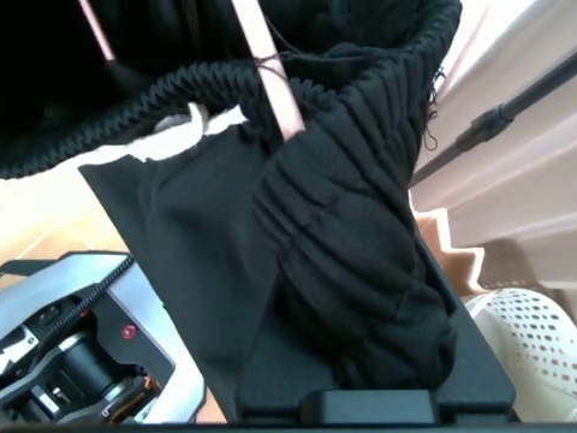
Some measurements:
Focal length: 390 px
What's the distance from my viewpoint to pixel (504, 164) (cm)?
around 93 centimetres

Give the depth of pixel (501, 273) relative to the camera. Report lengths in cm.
around 121 centimetres

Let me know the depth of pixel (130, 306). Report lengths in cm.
around 95 centimetres

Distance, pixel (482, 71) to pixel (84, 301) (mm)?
around 1055 millimetres

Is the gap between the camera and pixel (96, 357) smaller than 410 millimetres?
no

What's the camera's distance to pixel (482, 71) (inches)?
around 32 inches

